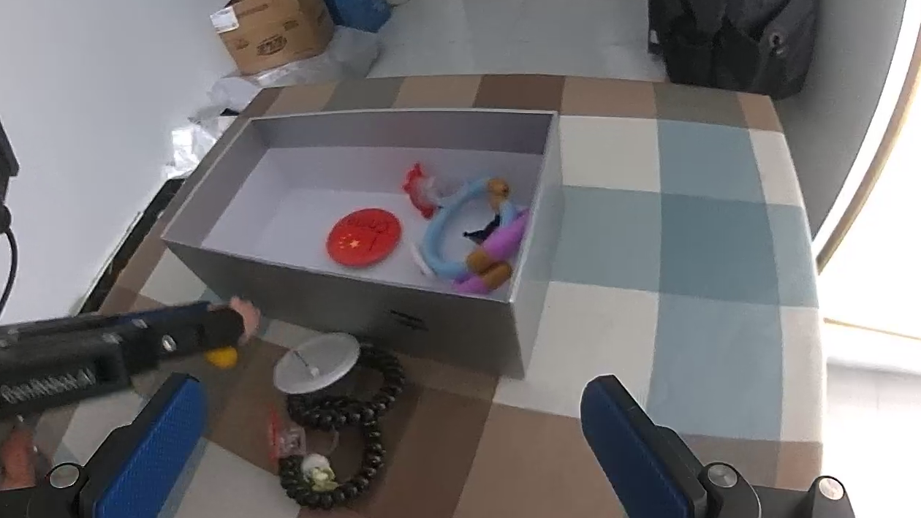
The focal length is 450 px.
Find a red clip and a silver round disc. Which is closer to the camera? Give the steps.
Red clip: pixel (419, 185), depth ≈ 23.4 cm
Silver round disc: pixel (317, 361), depth ≈ 19.6 cm
Depths: 19.6 < 23.4
Closer to the camera: silver round disc
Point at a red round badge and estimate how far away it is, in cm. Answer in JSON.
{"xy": [363, 237], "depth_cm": 24.7}
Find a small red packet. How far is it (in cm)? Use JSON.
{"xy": [286, 439], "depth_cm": 17.1}
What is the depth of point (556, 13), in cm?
114.5
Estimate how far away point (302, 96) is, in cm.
38.1
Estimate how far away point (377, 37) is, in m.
1.216
